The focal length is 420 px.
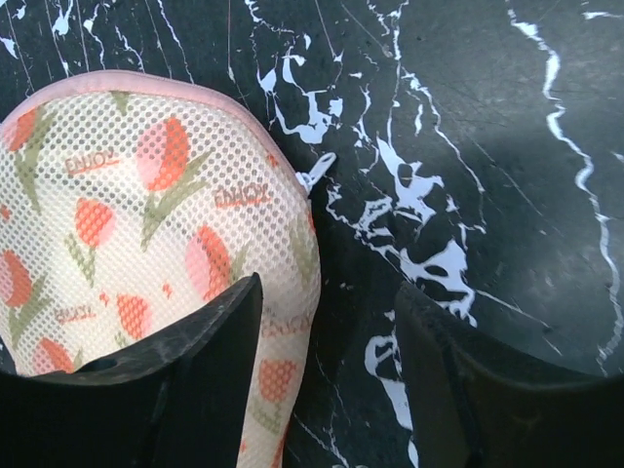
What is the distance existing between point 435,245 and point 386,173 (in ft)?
0.120

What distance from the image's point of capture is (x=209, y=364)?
0.091 m

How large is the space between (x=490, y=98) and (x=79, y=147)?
0.531 feet

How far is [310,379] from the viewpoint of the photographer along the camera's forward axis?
0.692 feet

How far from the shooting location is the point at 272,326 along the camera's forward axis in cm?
16.2

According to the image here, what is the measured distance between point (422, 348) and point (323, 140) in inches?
4.35

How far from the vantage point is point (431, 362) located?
9.2 cm

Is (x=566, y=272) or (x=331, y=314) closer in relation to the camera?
(x=566, y=272)

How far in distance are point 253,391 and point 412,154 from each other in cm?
11.6

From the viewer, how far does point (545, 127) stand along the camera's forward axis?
152 mm

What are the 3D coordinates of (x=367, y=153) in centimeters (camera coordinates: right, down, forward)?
(2.4, -3.4, 17.9)

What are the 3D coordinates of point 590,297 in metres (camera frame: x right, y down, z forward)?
(0.108, 0.025, 0.157)

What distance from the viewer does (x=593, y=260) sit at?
0.154 meters

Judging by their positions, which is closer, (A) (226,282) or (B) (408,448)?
(A) (226,282)

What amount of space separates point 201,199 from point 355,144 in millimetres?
68

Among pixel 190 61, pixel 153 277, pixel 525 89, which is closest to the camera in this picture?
pixel 525 89

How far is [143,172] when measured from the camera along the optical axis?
0.167 meters

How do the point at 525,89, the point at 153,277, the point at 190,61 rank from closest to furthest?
the point at 525,89 → the point at 153,277 → the point at 190,61

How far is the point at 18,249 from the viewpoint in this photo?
7.61 inches

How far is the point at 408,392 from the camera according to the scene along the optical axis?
0.396 feet

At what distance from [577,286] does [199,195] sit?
0.493ft

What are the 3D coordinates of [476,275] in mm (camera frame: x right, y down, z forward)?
(68, 17, 171)
